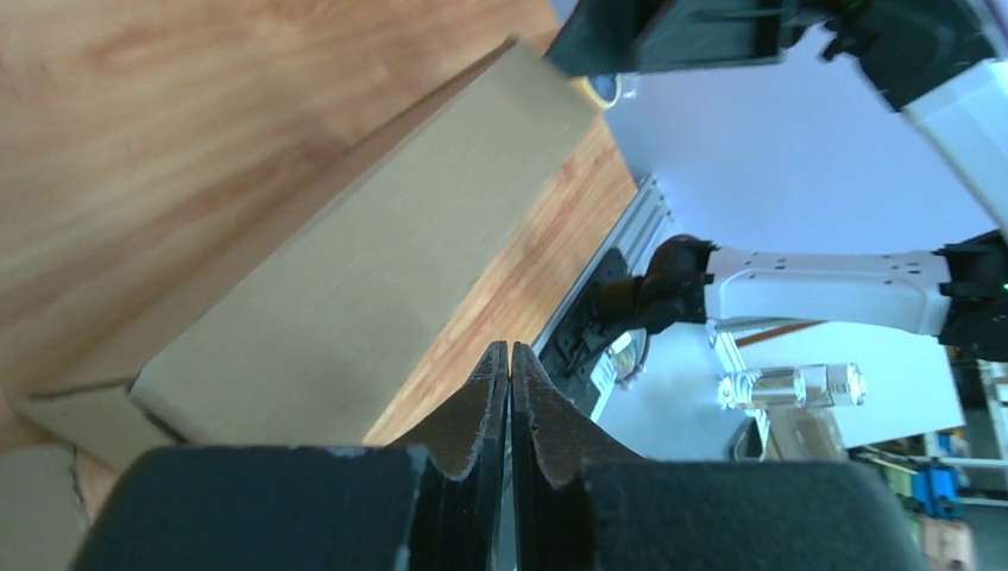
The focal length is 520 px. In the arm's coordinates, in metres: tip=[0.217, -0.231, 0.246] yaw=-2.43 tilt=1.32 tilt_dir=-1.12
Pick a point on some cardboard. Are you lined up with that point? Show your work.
Cardboard: at (43, 518)
Going straight down, the gripper lands at: (405, 369)
Error right in the image ≈ -0.071 m
Error up in the image ≈ -0.059 m
Image right, in the arm's axes = (cos(yaw), sin(yaw)) = (cos(-2.43), sin(-2.43)) = (-0.757, -0.653)
Image up, in the arm's axes = (-sin(yaw), cos(yaw)) = (0.653, -0.757)
Move = error right × image right + error up × image up = -0.071 × (-0.757, -0.653) + (-0.059) × (0.653, -0.757) = (0.015, 0.091) m
New position = tip + move = (0.217, -0.231) + (0.015, 0.091) = (0.232, -0.140) m
Distance to move = √(0.015² + 0.091²) = 0.092 m
Lined up (within 0.02 m)? 0.092 ≥ 0.02, so no
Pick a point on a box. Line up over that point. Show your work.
Box: at (271, 356)
Going straight down, the gripper lands at: (405, 369)
Error right in the image ≈ -0.046 m
Error up in the image ≈ -0.001 m
Image right, in the arm's axes = (cos(yaw), sin(yaw)) = (cos(-2.43), sin(-2.43)) = (-0.757, -0.653)
Image up, in the arm's axes = (-sin(yaw), cos(yaw)) = (0.653, -0.757)
Move = error right × image right + error up × image up = -0.046 × (-0.757, -0.653) + (-0.001) × (0.653, -0.757) = (0.034, 0.031) m
New position = tip + move = (0.217, -0.231) + (0.034, 0.031) = (0.251, -0.200) m
Distance to move = √(0.034² + 0.031²) = 0.046 m
Already lined up (within 0.02 m)? 0.046 ≥ 0.02, so no
